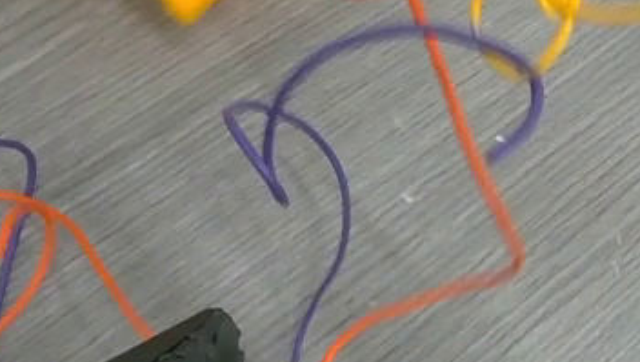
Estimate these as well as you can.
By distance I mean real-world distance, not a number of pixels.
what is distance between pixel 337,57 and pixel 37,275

10.0 cm

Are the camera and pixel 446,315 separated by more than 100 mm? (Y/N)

Y

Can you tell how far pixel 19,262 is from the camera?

21.9 cm

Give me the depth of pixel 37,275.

21.9 cm

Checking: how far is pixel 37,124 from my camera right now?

22.6 cm

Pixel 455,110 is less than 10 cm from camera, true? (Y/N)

N

